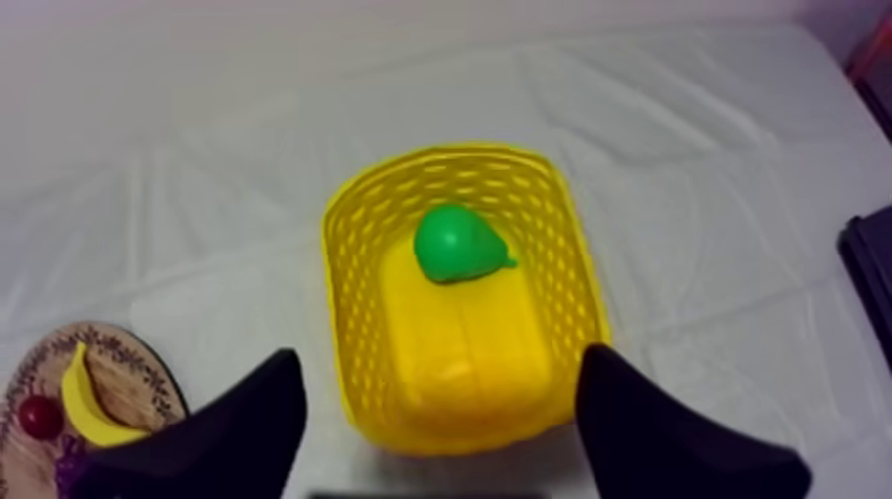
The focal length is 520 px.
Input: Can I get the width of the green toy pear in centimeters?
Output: 6.5
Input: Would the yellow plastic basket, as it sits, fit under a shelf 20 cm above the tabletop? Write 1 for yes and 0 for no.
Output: 1
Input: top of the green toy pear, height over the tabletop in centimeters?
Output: 5.7
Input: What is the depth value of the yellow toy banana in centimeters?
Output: 37.3
